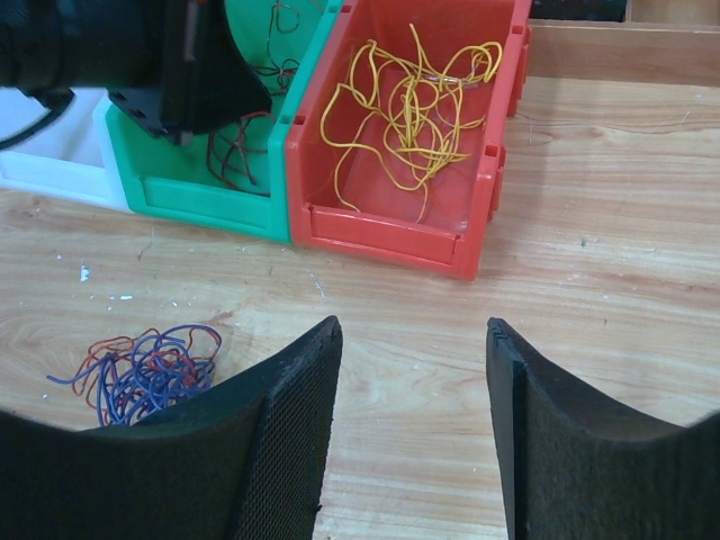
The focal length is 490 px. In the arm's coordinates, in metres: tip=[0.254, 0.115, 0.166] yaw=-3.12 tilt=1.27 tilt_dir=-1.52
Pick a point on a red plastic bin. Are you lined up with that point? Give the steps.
Red plastic bin: at (433, 244)
Spot straight below the gripper: (450, 401)
Gap right in the image ≈ -0.006 m
Gap up in the image ≈ 0.084 m
Image right, in the arm's axes = (cos(yaw), sin(yaw)) = (cos(-3.12), sin(-3.12)) = (-1.000, -0.022)
Image up, in the arm's axes = (-sin(yaw), cos(yaw)) = (0.022, -1.000)
Move = gap right × image right + gap up × image up = -0.006 × (-1.000, -0.022) + 0.084 × (0.022, -1.000) = (0.008, -0.084) m
New position = tip + move = (0.254, 0.115) + (0.008, -0.084) = (0.262, 0.031) m
Length of the move = √(0.008² + (-0.084)²) = 0.084 m
Lined up (within 0.02 m)? 0.084 ≥ 0.02, so no
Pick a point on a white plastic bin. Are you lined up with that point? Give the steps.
White plastic bin: at (52, 168)
Spot straight below the gripper: (450, 401)
Gap right in the image ≈ -0.272 m
Gap up in the image ≈ 0.154 m
Image right, in the arm's axes = (cos(yaw), sin(yaw)) = (cos(-3.12), sin(-3.12)) = (-1.000, -0.022)
Image up, in the arm's axes = (-sin(yaw), cos(yaw)) = (0.022, -1.000)
Move = gap right × image right + gap up × image up = -0.272 × (-1.000, -0.022) + 0.154 × (0.022, -1.000) = (0.275, -0.148) m
New position = tip + move = (0.254, 0.115) + (0.275, -0.148) = (0.529, -0.033) m
Length of the move = √(0.275² + (-0.148)²) = 0.312 m
Lined up (within 0.02 m)? 0.312 ≥ 0.02, so no
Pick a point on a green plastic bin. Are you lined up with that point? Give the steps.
Green plastic bin: at (171, 188)
Spot straight below the gripper: (450, 401)
Gap right in the image ≈ -0.177 m
Gap up in the image ≈ 0.130 m
Image right, in the arm's axes = (cos(yaw), sin(yaw)) = (cos(-3.12), sin(-3.12)) = (-1.000, -0.022)
Image up, in the arm's axes = (-sin(yaw), cos(yaw)) = (0.022, -1.000)
Move = gap right × image right + gap up × image up = -0.177 × (-1.000, -0.022) + 0.130 × (0.022, -1.000) = (0.180, -0.126) m
New position = tip + move = (0.254, 0.115) + (0.180, -0.126) = (0.434, -0.011) m
Length of the move = √(0.180² + (-0.126)²) = 0.220 m
Lined up (within 0.02 m)? 0.220 ≥ 0.02, so no
